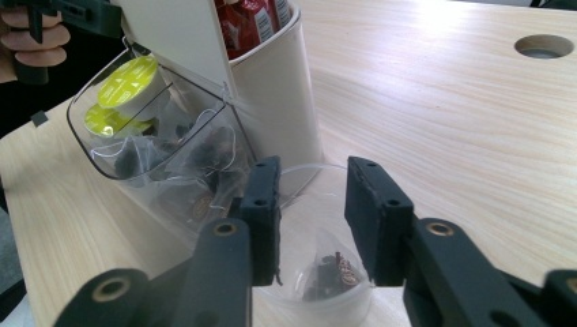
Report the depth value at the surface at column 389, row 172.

0.252m.

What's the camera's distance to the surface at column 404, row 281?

0.080m.

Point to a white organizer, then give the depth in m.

column 279, row 87, 0.182m

